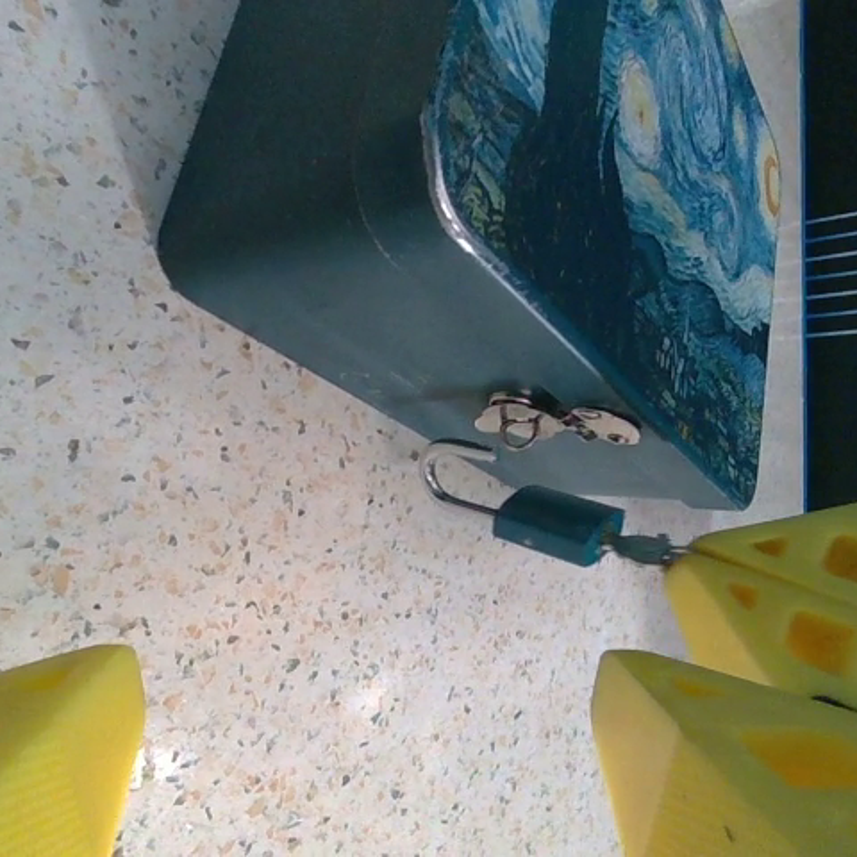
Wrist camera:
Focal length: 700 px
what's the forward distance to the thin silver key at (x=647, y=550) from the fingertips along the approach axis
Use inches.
2.4
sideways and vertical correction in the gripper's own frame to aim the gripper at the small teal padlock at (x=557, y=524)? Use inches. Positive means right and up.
1.8, -0.9
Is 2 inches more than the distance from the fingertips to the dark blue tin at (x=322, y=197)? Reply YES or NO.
NO
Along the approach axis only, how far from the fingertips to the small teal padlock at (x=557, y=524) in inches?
2.7
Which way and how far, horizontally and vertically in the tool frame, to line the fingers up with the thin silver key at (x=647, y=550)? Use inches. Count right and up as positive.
2.5, -0.9
